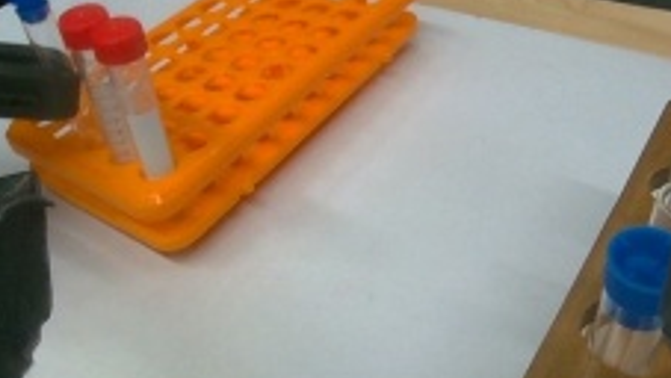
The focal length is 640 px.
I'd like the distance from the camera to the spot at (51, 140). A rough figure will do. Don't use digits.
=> thirty-one centimetres
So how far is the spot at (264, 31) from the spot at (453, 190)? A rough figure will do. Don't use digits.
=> fifteen centimetres
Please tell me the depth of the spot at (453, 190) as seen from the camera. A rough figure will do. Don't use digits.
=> thirty-three centimetres
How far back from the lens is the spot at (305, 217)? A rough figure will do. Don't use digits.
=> thirty-three centimetres
